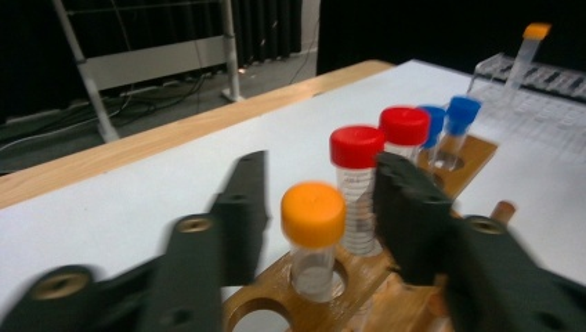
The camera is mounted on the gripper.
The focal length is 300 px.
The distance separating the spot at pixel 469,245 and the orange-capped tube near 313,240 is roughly 5.0 cm.
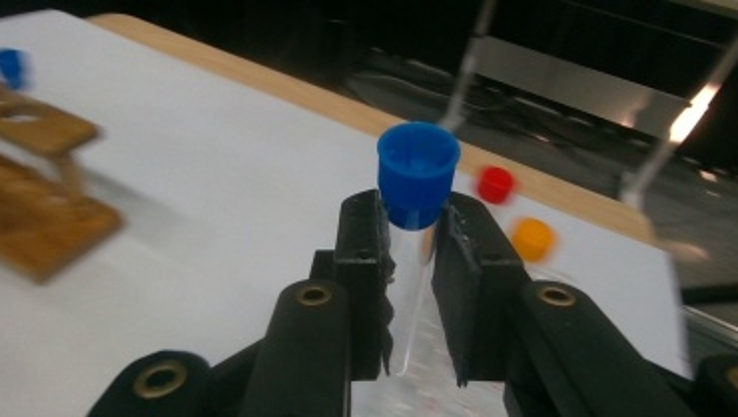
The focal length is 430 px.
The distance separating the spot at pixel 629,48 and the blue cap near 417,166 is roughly 205.4 cm.
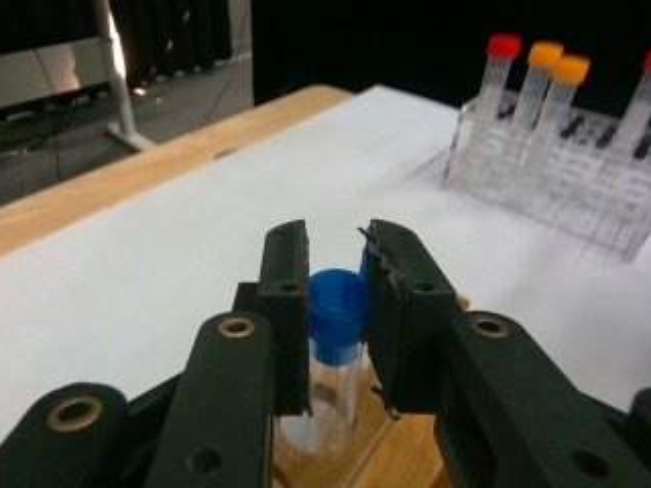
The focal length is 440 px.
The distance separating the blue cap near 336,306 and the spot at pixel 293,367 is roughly 1.7 cm.
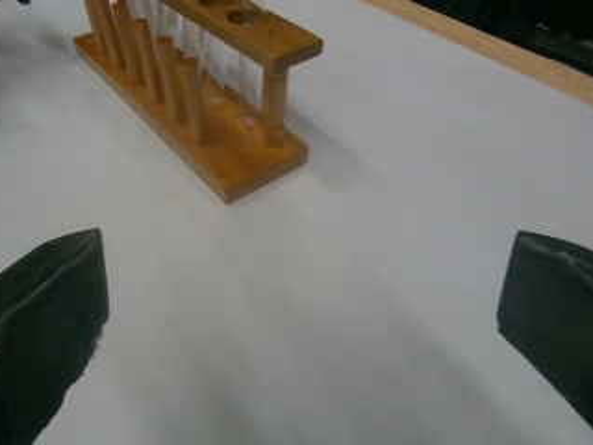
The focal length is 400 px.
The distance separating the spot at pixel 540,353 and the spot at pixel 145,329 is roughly 16.3 cm.
